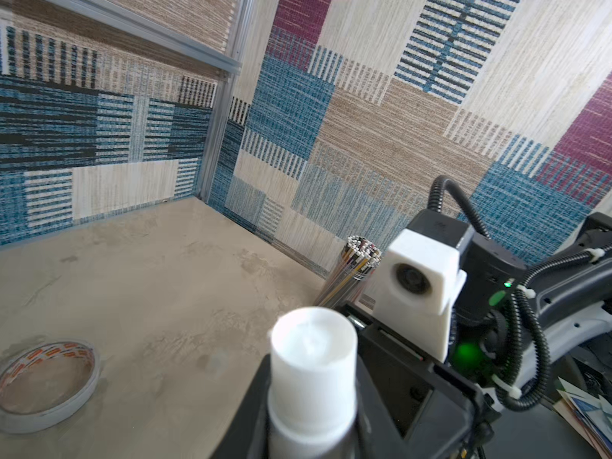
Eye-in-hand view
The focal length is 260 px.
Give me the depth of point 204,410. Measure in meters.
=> around 0.361 meters
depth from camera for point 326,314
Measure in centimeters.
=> around 7.6 centimeters
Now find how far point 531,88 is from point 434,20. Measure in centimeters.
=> around 23.4 centimeters
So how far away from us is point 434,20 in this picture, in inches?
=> around 20.3 inches
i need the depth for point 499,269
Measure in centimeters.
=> around 18.3 centimeters
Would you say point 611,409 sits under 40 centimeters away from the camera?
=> nope
